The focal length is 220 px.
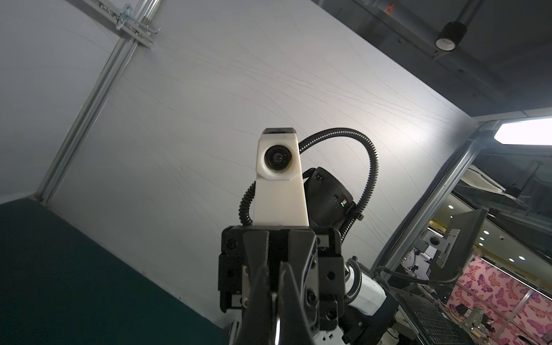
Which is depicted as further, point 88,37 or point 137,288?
point 137,288

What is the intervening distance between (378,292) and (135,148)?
2.429ft

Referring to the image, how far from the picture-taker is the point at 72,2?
452mm

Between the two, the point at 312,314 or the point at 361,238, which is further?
the point at 361,238

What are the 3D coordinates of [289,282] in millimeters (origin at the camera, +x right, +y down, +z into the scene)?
(5, 39, 87)

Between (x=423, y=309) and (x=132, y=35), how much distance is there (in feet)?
3.717

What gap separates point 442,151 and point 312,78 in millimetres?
445

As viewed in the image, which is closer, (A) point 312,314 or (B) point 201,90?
(A) point 312,314

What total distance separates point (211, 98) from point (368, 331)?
660 millimetres

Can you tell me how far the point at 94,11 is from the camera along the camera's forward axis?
503 mm

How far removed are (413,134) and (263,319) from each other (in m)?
0.755

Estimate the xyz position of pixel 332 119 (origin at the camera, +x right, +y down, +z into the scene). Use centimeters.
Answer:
(17.1, -15.6, 67.1)

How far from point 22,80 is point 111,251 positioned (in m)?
0.500

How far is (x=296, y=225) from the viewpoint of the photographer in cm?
18.6

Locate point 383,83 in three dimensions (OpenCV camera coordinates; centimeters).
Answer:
(32.4, -25.4, 65.6)

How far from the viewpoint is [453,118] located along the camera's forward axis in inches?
26.31

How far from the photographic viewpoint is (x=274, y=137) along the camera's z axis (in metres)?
0.173

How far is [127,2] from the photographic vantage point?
1.837 ft

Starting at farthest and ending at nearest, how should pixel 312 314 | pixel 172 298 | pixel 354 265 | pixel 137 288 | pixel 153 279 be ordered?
1. pixel 153 279
2. pixel 172 298
3. pixel 137 288
4. pixel 354 265
5. pixel 312 314

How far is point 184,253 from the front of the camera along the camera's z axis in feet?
2.380

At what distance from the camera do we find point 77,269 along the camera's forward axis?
1.860 feet

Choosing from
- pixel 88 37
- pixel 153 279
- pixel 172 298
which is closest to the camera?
pixel 88 37

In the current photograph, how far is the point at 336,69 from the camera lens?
0.652 meters
